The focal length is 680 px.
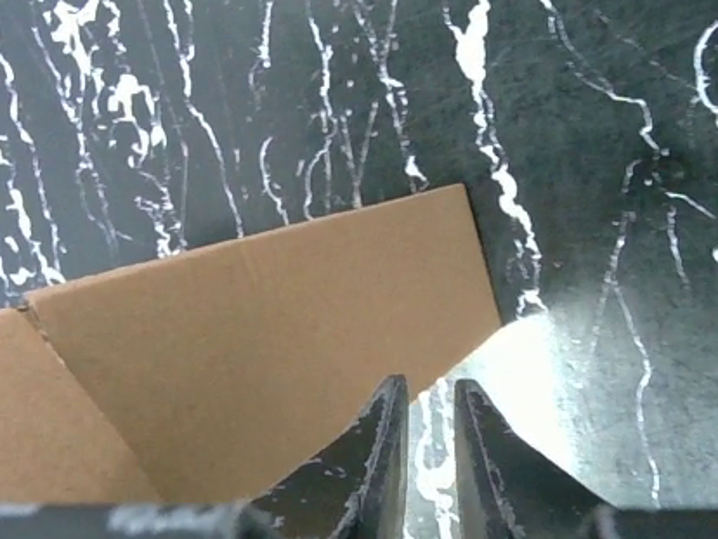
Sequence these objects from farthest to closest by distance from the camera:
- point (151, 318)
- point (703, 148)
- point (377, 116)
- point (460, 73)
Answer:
1. point (377, 116)
2. point (460, 73)
3. point (703, 148)
4. point (151, 318)

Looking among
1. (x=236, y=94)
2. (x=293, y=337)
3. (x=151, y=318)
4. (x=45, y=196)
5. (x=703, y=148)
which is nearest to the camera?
(x=151, y=318)

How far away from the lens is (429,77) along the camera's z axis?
0.269m

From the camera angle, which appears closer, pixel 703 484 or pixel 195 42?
pixel 703 484

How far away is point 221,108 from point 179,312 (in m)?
0.212

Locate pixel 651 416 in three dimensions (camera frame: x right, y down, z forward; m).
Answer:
(0.109, 0.055, 0.241)

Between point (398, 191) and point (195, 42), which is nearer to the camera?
point (398, 191)

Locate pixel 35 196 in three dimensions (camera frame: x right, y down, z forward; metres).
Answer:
(-0.186, -0.042, 0.417)

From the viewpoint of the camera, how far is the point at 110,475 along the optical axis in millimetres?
117

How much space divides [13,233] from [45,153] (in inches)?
2.47

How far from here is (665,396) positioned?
0.778 feet

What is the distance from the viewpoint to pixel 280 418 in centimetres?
15.4

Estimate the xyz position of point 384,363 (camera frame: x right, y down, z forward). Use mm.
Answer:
(8, 27, 194)

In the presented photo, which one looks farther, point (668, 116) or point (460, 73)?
point (460, 73)

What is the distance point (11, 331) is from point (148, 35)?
0.888 feet

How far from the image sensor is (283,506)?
0.259 ft

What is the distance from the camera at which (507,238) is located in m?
0.262

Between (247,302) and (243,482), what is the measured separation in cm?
3.9

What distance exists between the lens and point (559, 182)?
247 mm

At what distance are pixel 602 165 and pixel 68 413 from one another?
0.192 meters

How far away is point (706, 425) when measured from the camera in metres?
0.230

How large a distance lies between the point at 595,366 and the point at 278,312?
143 millimetres

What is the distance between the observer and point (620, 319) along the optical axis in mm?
242
